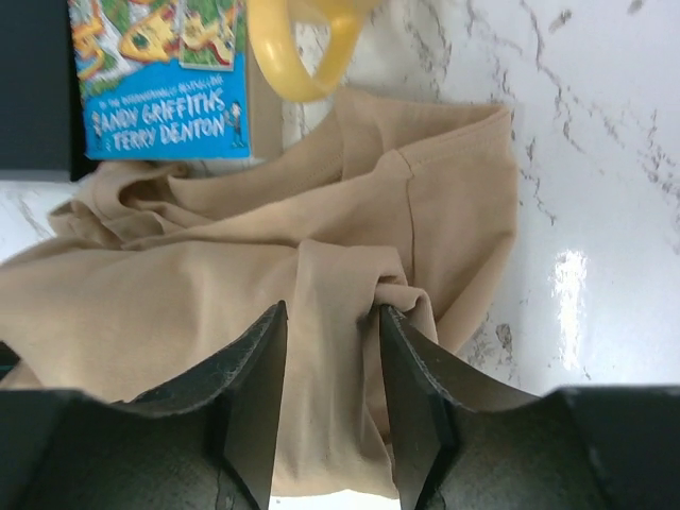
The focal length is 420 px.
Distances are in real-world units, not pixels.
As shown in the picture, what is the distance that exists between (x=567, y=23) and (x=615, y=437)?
0.641 ft

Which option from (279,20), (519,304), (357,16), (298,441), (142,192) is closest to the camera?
(279,20)

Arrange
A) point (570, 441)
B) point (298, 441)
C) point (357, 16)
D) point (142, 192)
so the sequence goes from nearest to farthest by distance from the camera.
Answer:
point (570, 441) → point (298, 441) → point (357, 16) → point (142, 192)

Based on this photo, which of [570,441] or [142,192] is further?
[142,192]

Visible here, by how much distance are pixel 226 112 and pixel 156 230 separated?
0.08 metres

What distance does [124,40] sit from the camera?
23.1 centimetres

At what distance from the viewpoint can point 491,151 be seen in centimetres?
18.2

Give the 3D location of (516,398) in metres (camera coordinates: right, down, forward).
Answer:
(0.030, 0.024, 0.070)

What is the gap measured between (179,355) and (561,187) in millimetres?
189

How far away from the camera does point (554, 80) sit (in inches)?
7.06

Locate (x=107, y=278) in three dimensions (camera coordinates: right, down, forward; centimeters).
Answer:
(-11.1, 1.1, 19.8)

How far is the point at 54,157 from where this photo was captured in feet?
0.85

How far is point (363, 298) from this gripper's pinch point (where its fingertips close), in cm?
1.3

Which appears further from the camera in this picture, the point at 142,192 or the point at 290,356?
the point at 142,192

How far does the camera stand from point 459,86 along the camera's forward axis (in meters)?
0.19

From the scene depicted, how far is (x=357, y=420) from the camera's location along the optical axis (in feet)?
0.49

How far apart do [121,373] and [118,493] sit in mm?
165

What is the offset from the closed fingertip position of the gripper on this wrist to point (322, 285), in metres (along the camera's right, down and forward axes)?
(-0.004, -0.010, 0.005)

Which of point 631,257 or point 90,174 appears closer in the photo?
point 631,257

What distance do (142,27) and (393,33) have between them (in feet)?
0.45

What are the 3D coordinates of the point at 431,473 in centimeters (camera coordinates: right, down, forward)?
(1.6, 3.7, 7.0)

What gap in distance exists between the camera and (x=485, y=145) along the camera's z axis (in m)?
0.18

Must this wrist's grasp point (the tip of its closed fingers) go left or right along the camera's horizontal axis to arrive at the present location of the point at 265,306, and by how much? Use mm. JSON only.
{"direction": "left", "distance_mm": 29}

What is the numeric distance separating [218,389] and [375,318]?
8.3 cm

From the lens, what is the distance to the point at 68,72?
0.812ft

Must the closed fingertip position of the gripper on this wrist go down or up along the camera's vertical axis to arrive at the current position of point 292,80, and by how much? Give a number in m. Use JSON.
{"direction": "up", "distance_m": 0.077}

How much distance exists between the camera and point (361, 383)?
0.15m
